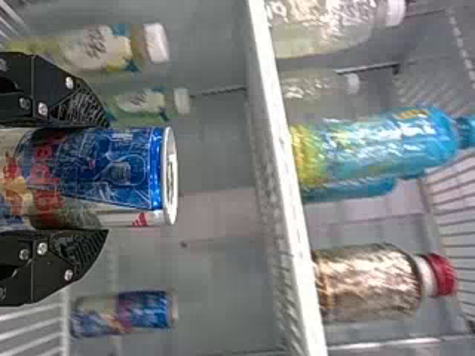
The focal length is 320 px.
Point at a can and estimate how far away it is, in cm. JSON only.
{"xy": [125, 313], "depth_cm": 40.0}
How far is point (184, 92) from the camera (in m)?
0.491
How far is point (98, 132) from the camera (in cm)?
16.3
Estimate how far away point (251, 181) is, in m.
0.604
